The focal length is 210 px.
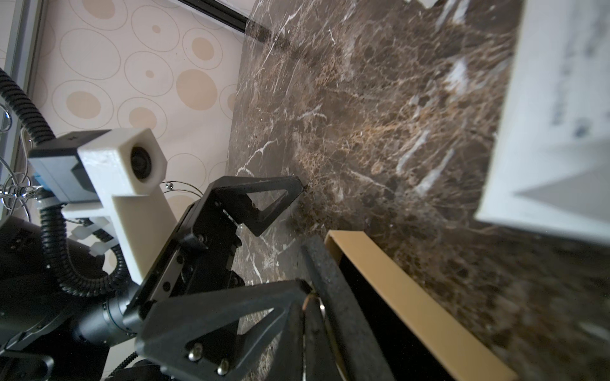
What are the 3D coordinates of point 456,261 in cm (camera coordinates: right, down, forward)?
(6.1, 2.7, 8.5)

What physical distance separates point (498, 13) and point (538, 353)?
113mm

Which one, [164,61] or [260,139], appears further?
[164,61]

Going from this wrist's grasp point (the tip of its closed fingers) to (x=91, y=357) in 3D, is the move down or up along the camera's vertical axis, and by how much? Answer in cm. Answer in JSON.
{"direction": "down", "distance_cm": 7.7}

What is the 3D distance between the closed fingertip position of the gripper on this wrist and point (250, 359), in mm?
58

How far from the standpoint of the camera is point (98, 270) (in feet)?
0.521

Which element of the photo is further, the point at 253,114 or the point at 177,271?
the point at 253,114

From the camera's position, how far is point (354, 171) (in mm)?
143

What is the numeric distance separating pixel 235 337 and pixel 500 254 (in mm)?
139

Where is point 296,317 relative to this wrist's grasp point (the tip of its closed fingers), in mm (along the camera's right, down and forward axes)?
(-3, -5, -15)

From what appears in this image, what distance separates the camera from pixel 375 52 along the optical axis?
0.459 feet

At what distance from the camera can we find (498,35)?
83 mm

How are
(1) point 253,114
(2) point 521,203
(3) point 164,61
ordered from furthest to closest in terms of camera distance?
(3) point 164,61 > (1) point 253,114 > (2) point 521,203

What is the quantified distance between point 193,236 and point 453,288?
6.18 inches

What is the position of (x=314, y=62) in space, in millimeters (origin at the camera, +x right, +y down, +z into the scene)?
(11, -119, 213)

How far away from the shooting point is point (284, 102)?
0.271m

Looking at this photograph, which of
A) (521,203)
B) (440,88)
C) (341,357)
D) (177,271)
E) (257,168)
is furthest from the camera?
(257,168)

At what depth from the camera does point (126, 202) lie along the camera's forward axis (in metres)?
0.123

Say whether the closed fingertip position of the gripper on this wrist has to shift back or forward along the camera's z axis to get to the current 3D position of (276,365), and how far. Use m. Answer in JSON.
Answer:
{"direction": "back", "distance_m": 0.034}

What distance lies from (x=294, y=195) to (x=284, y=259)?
6.5 cm

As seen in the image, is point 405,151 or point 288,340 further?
point 405,151

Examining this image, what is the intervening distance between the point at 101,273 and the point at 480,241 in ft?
0.774

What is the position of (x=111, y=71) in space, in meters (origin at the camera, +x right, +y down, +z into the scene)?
(-0.468, -0.269, 0.519)

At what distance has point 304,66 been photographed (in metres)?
0.231

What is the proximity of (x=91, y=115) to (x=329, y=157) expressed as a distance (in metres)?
0.635

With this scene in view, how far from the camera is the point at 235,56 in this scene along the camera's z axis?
0.654 m

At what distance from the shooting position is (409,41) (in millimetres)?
118
